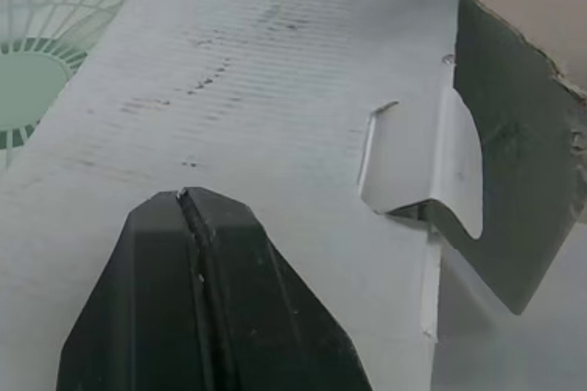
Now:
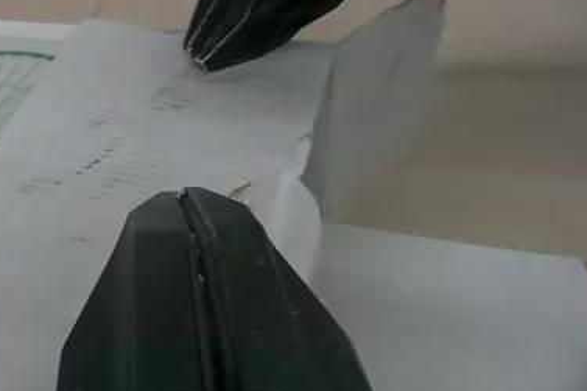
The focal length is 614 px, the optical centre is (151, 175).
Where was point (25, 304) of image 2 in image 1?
hidden
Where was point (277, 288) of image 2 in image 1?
on the gripper
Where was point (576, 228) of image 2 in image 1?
out of view
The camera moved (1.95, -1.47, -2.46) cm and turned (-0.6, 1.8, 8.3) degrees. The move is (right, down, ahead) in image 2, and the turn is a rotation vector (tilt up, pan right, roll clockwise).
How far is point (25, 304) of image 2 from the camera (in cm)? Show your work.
Match in image 1: hidden, so can't triangulate
Depth by eye: about 12.7 cm
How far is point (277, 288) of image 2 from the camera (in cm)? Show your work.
Match in image 1: it moves with the camera, so can't triangulate
Depth by eye: about 6.7 cm
